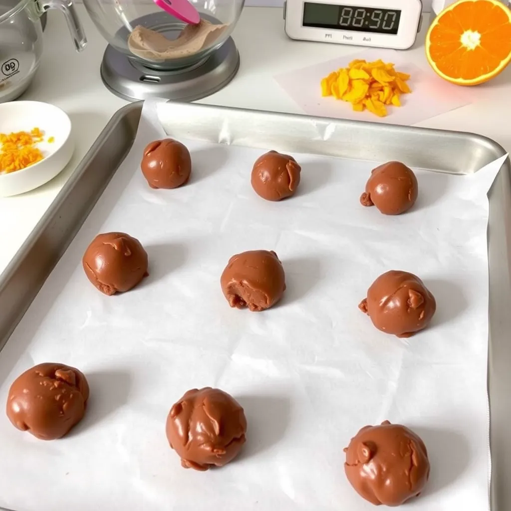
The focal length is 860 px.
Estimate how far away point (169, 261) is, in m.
0.756
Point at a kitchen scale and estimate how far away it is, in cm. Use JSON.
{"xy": [173, 78], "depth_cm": 86.9}
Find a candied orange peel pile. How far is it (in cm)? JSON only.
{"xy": [367, 85], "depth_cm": 85.8}
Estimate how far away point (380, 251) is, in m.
0.750
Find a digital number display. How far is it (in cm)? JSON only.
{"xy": [351, 18], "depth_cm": 91.8}
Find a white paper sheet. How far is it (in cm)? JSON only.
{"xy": [406, 114], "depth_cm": 85.1}
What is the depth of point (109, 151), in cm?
82.4
